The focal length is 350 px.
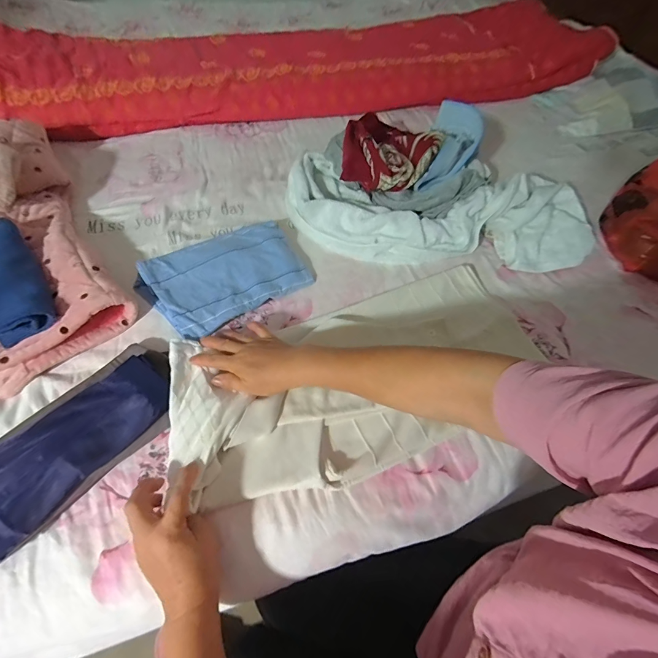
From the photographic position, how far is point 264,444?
433 mm

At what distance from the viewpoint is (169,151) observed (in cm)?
79.1

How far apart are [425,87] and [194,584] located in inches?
46.51

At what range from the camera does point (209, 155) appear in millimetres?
787

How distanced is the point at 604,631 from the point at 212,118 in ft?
3.257

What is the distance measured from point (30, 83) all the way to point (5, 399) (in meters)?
0.691

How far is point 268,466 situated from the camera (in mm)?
418

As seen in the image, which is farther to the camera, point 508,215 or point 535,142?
point 535,142

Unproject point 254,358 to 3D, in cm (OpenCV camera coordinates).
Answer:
(-9.5, 3.8, 44.4)

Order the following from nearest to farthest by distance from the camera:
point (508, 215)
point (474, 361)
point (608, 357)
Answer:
point (474, 361), point (608, 357), point (508, 215)

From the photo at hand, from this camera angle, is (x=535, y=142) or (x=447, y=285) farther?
(x=535, y=142)

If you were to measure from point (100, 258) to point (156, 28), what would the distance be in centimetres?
103.5

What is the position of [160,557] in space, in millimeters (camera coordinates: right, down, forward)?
(-161, 218, 332)

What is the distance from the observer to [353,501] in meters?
0.412

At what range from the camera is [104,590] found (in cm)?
36.7

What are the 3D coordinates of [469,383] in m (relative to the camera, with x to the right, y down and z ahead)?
(0.137, 0.053, 0.339)

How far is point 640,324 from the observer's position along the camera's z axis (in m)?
0.579

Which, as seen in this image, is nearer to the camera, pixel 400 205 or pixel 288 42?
pixel 400 205

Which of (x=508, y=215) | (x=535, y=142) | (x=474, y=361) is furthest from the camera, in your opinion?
(x=535, y=142)

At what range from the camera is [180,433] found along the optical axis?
0.419m

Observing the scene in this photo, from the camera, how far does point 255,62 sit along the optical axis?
2.918ft

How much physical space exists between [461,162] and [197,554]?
0.714 m

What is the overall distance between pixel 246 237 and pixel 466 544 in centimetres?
58.3
